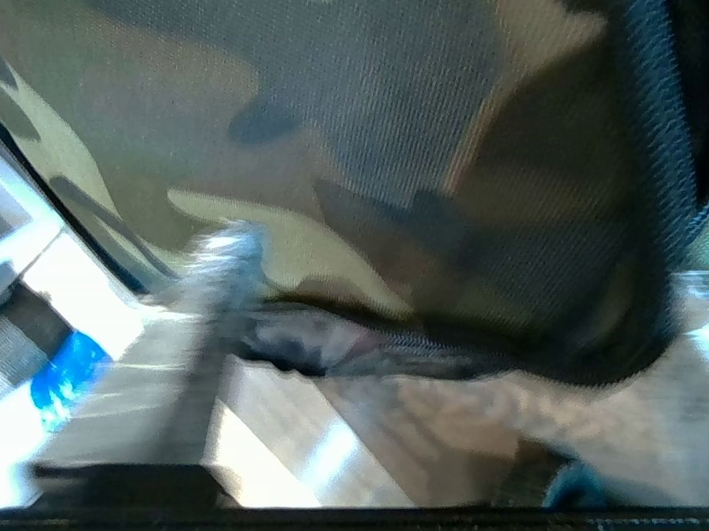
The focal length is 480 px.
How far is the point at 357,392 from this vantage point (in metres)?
0.608

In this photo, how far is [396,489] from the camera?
0.716 m

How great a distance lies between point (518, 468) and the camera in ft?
1.540

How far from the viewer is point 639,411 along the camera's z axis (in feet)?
1.094
